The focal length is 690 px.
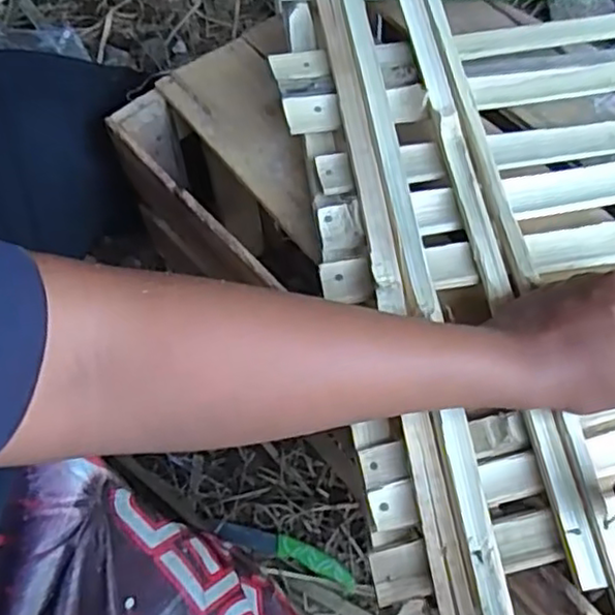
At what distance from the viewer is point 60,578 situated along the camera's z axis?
0.526 meters

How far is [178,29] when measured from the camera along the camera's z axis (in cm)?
102.0

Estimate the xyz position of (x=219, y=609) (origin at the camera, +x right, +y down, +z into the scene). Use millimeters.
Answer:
(-62, 222, 538)

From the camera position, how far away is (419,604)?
40.4cm

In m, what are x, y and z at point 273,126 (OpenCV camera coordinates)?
(-0.027, -0.154, 0.575)

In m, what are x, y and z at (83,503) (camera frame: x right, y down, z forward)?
(-0.166, 0.145, 0.551)

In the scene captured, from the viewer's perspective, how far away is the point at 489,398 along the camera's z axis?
1.309ft

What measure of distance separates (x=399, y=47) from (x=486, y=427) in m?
0.324

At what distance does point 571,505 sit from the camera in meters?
0.414

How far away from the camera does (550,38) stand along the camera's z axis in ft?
1.905

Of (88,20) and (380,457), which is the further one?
(88,20)

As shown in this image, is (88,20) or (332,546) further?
(88,20)

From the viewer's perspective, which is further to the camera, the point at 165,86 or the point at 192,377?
the point at 165,86

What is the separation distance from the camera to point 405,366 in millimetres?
371

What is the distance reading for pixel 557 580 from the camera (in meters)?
0.423

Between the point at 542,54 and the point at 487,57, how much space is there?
2.05 inches

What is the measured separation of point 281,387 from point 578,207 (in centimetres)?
30.3

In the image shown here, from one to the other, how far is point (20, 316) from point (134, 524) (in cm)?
31.6

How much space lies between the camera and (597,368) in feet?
1.292

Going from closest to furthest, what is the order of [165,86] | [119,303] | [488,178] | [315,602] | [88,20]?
1. [119,303]
2. [488,178]
3. [165,86]
4. [315,602]
5. [88,20]

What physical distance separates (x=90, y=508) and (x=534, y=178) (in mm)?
424

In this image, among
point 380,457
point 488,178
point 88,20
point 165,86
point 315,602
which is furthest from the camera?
point 88,20

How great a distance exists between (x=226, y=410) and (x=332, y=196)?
0.220 meters
